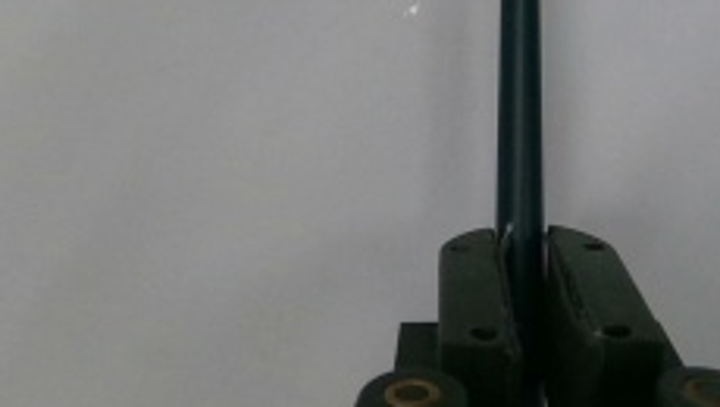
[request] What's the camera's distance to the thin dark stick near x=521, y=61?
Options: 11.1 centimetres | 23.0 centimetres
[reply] 11.1 centimetres
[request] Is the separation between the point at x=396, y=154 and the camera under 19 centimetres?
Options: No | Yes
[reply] Yes
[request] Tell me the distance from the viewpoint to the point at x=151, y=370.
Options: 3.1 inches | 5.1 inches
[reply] 5.1 inches
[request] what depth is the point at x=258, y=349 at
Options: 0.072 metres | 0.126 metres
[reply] 0.126 metres
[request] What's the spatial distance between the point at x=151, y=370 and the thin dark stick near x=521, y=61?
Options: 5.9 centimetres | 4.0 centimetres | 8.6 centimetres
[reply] 8.6 centimetres
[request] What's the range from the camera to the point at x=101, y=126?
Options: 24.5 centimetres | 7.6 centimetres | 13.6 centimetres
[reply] 13.6 centimetres
